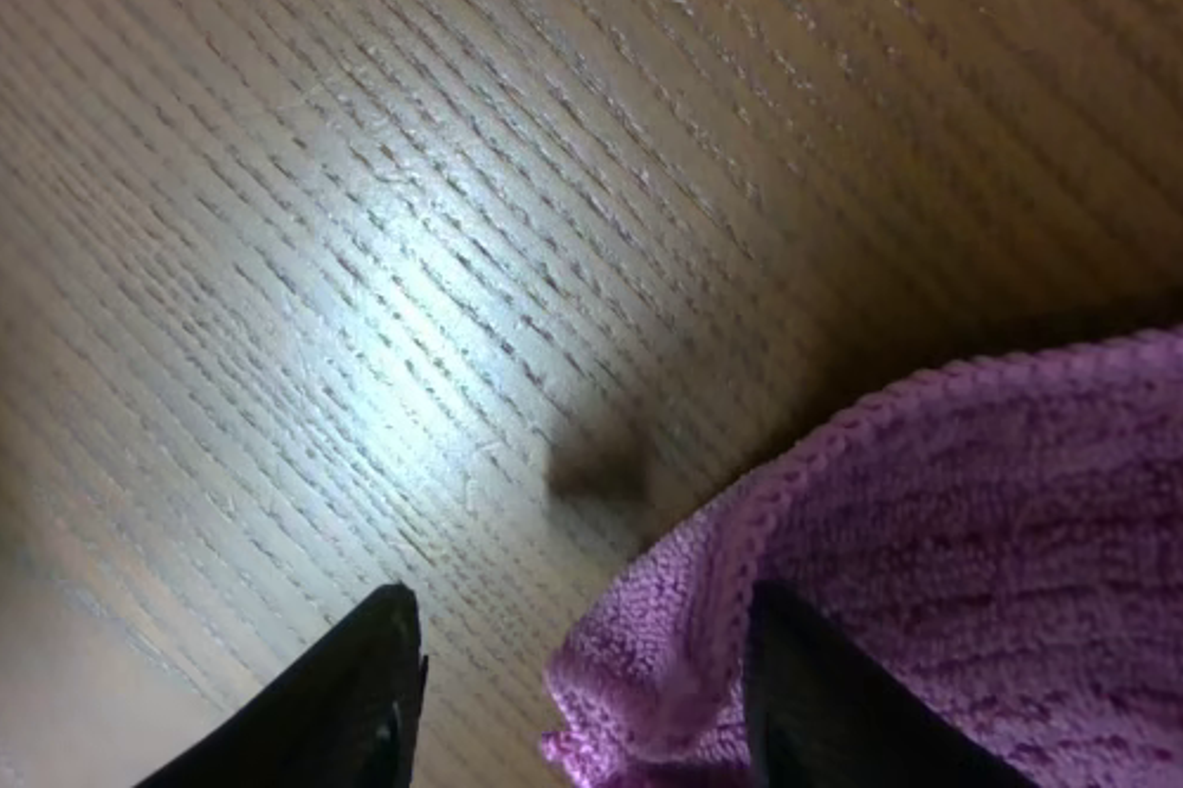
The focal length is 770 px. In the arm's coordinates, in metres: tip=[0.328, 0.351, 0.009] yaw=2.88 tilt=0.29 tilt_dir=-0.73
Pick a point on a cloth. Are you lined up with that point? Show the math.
Cloth: pixel (1049, 524)
Going straight down, the gripper lands at: (603, 565)
Error right in the picture ≈ 0.055 m
Error up in the picture ≈ 0.016 m
Picture right, in the arm's axes = (cos(yaw), sin(yaw)) = (cos(2.88), sin(2.88)) = (-0.966, 0.259)
Picture up, in the arm's axes = (-sin(yaw), cos(yaw)) = (-0.259, -0.966)
Move = error right * picture right + error up * picture up = 0.055 * (-0.966, 0.259) + 0.016 * (-0.259, -0.966) = (-0.057, -0.001) m
New position = tip + move = (0.328, 0.351) + (-0.057, -0.001) = (0.271, 0.350) m
Length of the move = sqrt((-0.057)^2 + (-0.001)^2) = 0.057 m
Lined up (within 0.02 m)? 0.057 >= 0.02, so no
